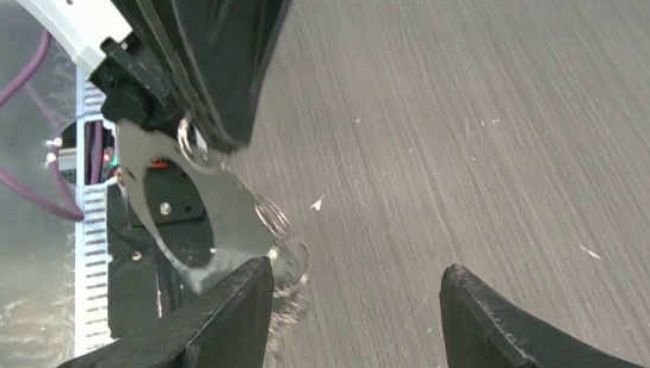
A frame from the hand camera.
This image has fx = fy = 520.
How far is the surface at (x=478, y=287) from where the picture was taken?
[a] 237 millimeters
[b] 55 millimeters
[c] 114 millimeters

[c]

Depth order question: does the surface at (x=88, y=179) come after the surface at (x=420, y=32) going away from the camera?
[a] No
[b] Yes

[a]

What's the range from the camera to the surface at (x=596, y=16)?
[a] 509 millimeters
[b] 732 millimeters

[b]

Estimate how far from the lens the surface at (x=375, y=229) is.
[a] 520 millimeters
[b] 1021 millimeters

[a]

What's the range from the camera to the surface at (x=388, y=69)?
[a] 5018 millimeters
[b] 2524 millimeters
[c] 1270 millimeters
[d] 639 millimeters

[d]

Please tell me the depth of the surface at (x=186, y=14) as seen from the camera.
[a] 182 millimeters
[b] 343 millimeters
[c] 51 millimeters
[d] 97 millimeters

[a]

